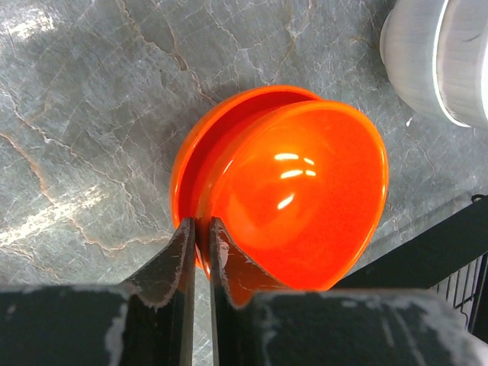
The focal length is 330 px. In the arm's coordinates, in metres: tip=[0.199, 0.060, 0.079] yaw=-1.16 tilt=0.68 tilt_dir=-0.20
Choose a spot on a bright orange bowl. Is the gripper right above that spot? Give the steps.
Bright orange bowl: pixel (280, 163)
Going straight down, the gripper lands at: (155, 179)
Offset right in the image ≈ 0.057 m
Offset up in the image ≈ 0.016 m
Image right, in the arm's axes = (cos(yaw), sin(yaw)) = (cos(-1.16), sin(-1.16)) = (0.399, -0.917)
Image up, in the arm's axes = (-sin(yaw), cos(yaw)) = (0.917, 0.399)
Move = offset right × image right + offset up × image up = 0.057 × (0.399, -0.917) + 0.016 × (0.917, 0.399) = (0.037, -0.046) m
New position = tip + move = (0.199, 0.060) + (0.037, -0.046) = (0.236, 0.014) m
Length of the move = √(0.037² + (-0.046)²) = 0.059 m
Lined up (within 0.02 m)? 0.059 ≥ 0.02, so no
